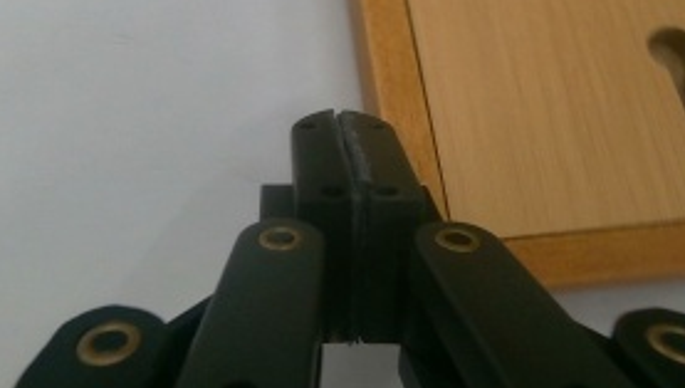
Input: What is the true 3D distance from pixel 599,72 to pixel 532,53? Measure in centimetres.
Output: 1.7 centimeters
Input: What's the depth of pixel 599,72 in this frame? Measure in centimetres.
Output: 14.3 centimeters
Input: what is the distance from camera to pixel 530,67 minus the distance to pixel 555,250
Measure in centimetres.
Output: 2.3 centimeters
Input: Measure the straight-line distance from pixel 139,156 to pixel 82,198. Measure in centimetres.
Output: 1.8 centimeters
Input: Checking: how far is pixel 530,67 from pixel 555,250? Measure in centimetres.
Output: 5.2 centimeters
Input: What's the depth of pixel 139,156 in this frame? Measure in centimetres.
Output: 13.9 centimeters
